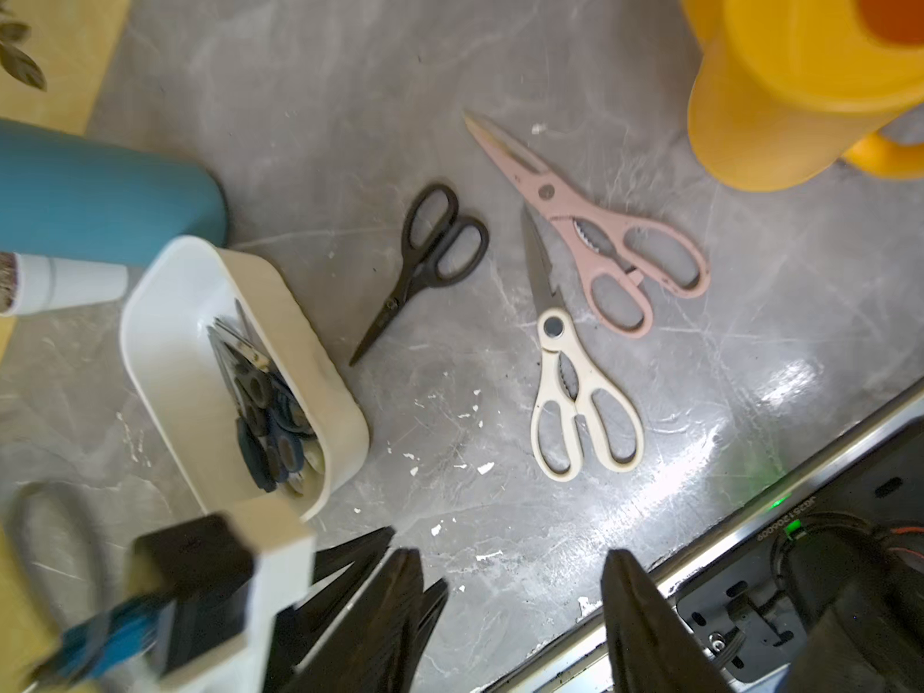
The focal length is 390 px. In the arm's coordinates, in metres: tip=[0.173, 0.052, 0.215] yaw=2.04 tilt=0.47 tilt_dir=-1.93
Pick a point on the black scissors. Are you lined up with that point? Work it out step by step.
Black scissors: at (421, 275)
Where the gripper would land: (593, 386)
Gap right in the image ≈ -0.141 m
Gap up in the image ≈ 0.076 m
Image right, in the arm's axes = (cos(yaw), sin(yaw)) = (cos(2.04), sin(2.04)) = (-0.452, 0.892)
Image up, in the arm's axes = (-sin(yaw), cos(yaw)) = (-0.892, -0.452)
Move = gap right × image right + gap up × image up = -0.141 × (-0.452, 0.892) + 0.076 × (-0.892, -0.452) = (-0.004, -0.160) m
Goal = tip + move = (0.173, 0.052) + (-0.004, -0.160) = (0.169, -0.108) m
Distance to move = √((-0.004)² + (-0.160)²) = 0.160 m
Lined up (within 0.02 m)? 0.160 ≥ 0.02, so no
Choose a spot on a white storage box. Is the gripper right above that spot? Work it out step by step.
White storage box: at (190, 287)
Where the gripper would land: (593, 386)
Gap right in the image ≈ -0.380 m
Gap up in the image ≈ 0.066 m
Image right, in the arm's axes = (cos(yaw), sin(yaw)) = (cos(2.04), sin(2.04)) = (-0.452, 0.892)
Image up, in the arm's axes = (-sin(yaw), cos(yaw)) = (-0.892, -0.452)
Move = gap right × image right + gap up × image up = -0.380 × (-0.452, 0.892) + 0.066 × (-0.892, -0.452) = (0.113, -0.369) m
Goal = tip + move = (0.173, 0.052) + (0.113, -0.369) = (0.286, -0.317) m
Distance to move = √(0.113² + (-0.369)²) = 0.386 m
Lined up (within 0.02 m)? 0.386 ≥ 0.02, so no
